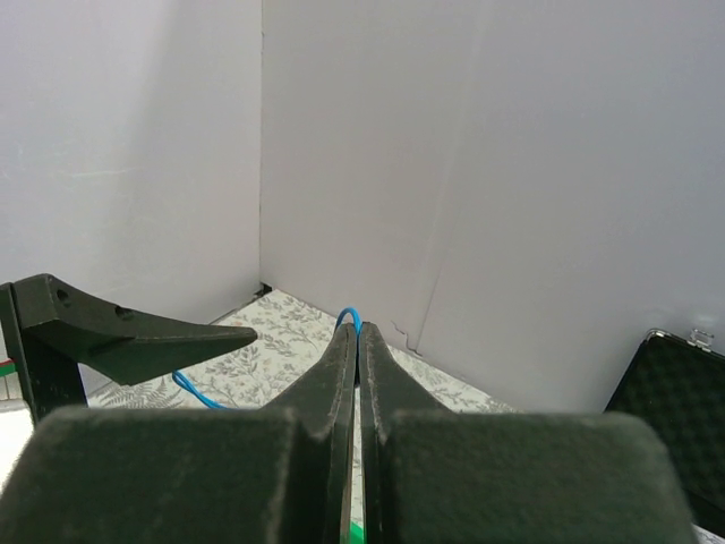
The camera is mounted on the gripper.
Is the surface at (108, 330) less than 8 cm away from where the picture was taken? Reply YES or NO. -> NO
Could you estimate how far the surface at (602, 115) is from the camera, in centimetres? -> about 58.0 cm
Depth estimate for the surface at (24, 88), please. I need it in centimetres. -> about 50.7 cm
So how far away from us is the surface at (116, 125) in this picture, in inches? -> about 24.2 in
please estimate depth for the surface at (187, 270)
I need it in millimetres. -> about 831 mm
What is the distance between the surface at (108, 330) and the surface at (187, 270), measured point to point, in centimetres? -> about 68.5 cm
